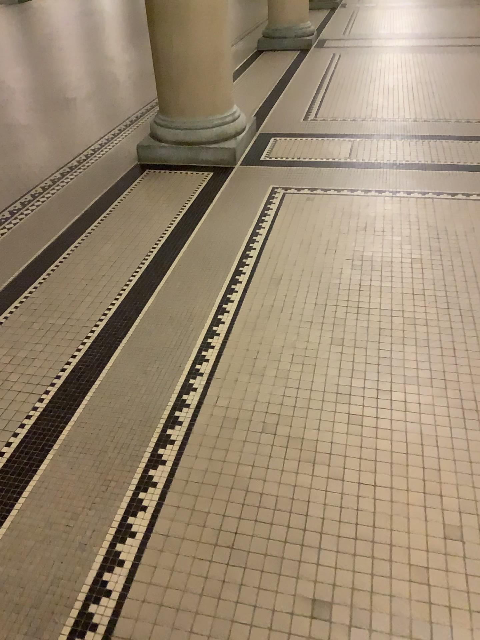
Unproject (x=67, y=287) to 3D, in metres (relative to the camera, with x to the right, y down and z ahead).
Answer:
(-0.81, -0.12, 2.51)

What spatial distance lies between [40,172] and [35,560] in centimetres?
315

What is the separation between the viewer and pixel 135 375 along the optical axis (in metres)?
1.96

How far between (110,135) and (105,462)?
3674 mm

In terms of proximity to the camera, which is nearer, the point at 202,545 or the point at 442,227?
the point at 202,545

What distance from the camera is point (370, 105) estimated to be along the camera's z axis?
4.75m

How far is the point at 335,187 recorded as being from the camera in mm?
3301

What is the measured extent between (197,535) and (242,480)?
0.69 ft

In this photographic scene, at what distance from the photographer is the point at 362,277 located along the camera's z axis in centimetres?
243

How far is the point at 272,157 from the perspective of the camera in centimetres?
378

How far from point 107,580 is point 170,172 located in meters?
2.91

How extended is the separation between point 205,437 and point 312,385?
431 mm

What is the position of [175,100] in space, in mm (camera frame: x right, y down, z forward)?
(-434, -1447, 3604)

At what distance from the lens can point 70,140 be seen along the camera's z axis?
457cm

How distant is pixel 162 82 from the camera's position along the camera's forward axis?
3543mm

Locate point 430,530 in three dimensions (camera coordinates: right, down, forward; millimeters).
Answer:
(502, 570, 1395)

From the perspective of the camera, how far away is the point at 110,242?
2.86m

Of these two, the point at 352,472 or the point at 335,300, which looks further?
the point at 335,300

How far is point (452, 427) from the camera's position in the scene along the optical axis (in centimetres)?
167

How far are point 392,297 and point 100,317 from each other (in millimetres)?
1264

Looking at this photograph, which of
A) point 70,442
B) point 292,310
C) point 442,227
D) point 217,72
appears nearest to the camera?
point 70,442

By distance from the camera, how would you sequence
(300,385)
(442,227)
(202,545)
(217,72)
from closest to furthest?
(202,545)
(300,385)
(442,227)
(217,72)
